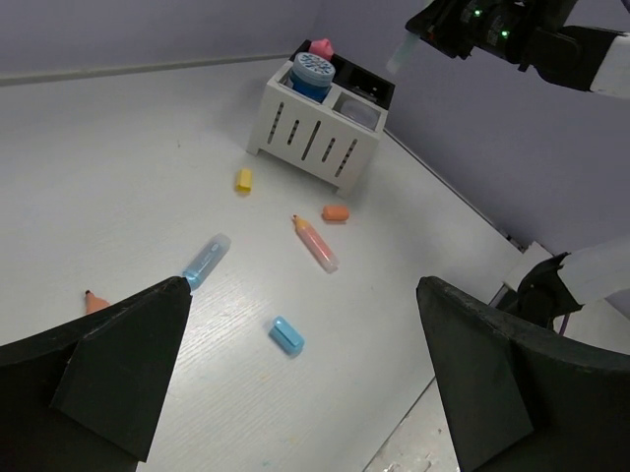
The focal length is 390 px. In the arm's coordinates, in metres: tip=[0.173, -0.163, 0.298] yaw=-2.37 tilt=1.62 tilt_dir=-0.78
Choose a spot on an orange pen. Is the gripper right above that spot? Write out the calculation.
Orange pen: pixel (318, 243)
Going straight down, the gripper lands at: (201, 457)
Offset right in the picture ≈ 0.110 m
Offset up in the picture ≈ 0.287 m
Picture right, in the arm's axes = (cos(yaw), sin(yaw)) = (cos(-2.37), sin(-2.37)) = (-0.717, -0.697)
Picture up, in the arm's axes = (-sin(yaw), cos(yaw)) = (0.697, -0.717)
Move = offset right × picture right + offset up × picture up = 0.110 × (-0.717, -0.697) + 0.287 × (0.697, -0.717) = (0.121, -0.282) m
New position = tip + move = (0.173, -0.163) + (0.121, -0.282) = (0.294, -0.445) m
Distance to move = √(0.121² + (-0.282)²) = 0.307 m
Lined up (within 0.02 m)? 0.307 ≥ 0.02, so no
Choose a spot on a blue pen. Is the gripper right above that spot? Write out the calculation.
Blue pen: pixel (205, 259)
Going straight down, the gripper lands at: (201, 457)
Offset right in the picture ≈ -0.040 m
Offset up in the picture ≈ 0.214 m
Picture right, in the arm's axes = (cos(yaw), sin(yaw)) = (cos(-2.37), sin(-2.37)) = (-0.717, -0.697)
Picture up, in the arm's axes = (-sin(yaw), cos(yaw)) = (0.697, -0.717)
Move = offset right × picture right + offset up × picture up = -0.040 × (-0.717, -0.697) + 0.214 × (0.697, -0.717) = (0.178, -0.126) m
New position = tip + move = (0.173, -0.163) + (0.178, -0.126) = (0.351, -0.289) m
Distance to move = √(0.178² + (-0.126)²) = 0.218 m
Lined up (within 0.02 m)? 0.218 ≥ 0.02, so no
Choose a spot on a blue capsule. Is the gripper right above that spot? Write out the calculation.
Blue capsule: pixel (285, 335)
Going straight down, the gripper lands at: (201, 457)
Offset right in the picture ≈ 0.069 m
Offset up in the picture ≈ 0.130 m
Picture right, in the arm's axes = (cos(yaw), sin(yaw)) = (cos(-2.37), sin(-2.37)) = (-0.717, -0.697)
Picture up, in the arm's axes = (-sin(yaw), cos(yaw)) = (0.697, -0.717)
Move = offset right × picture right + offset up × picture up = 0.069 × (-0.717, -0.697) + 0.130 × (0.697, -0.717) = (0.041, -0.141) m
New position = tip + move = (0.173, -0.163) + (0.041, -0.141) = (0.214, -0.304) m
Distance to move = √(0.041² + (-0.141)²) = 0.147 m
Lined up (within 0.02 m)? 0.147 ≥ 0.02, so no
